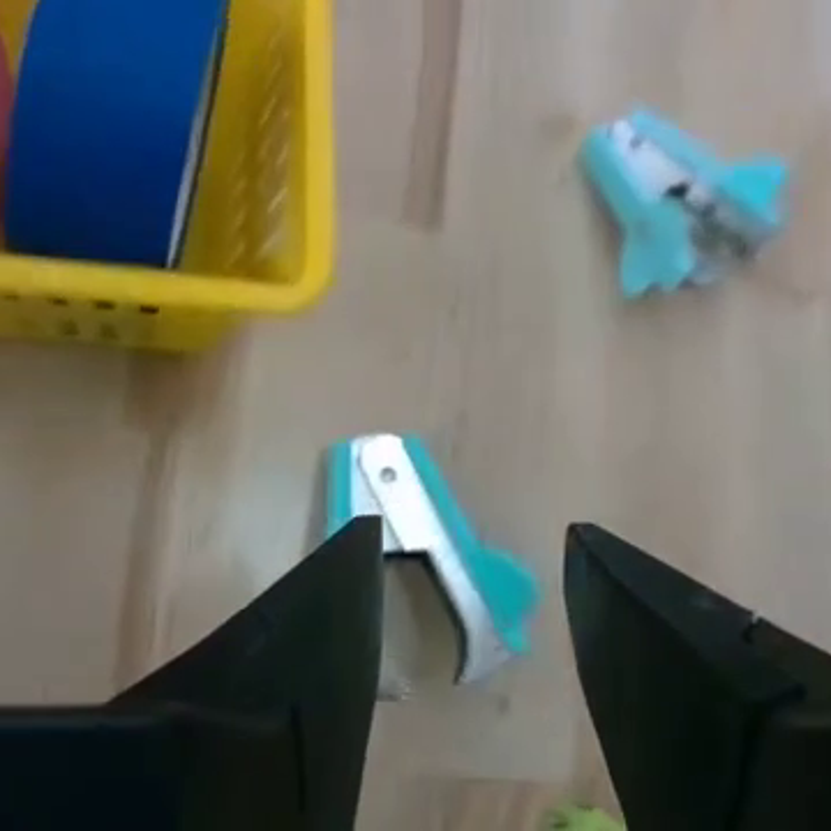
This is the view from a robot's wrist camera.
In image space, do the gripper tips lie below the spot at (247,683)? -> No.
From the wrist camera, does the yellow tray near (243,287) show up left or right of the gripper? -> Looks like left.
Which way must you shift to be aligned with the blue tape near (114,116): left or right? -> Easy: left.
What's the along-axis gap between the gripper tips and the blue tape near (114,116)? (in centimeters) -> 2.2 cm forward.
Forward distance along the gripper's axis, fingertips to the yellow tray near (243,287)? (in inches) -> It's 0.5 in.
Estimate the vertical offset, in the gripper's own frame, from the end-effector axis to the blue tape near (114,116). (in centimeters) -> For the arm to point straight at the blue tape near (114,116), its up/down shift in the end effector's frame is 6.0 cm up.
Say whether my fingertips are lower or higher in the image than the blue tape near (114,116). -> In the image, the fingertips appear lower than the blue tape near (114,116).
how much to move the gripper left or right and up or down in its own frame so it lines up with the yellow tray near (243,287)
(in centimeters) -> Move the gripper 3.4 cm left and 3.7 cm up.
